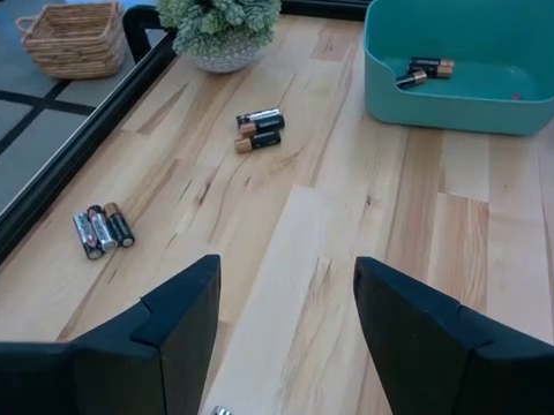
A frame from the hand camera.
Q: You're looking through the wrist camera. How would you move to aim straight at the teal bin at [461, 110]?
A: Right: 7.4 inches, then up: 1.0 inches.
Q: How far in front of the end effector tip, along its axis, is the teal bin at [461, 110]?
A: 10.8 inches.
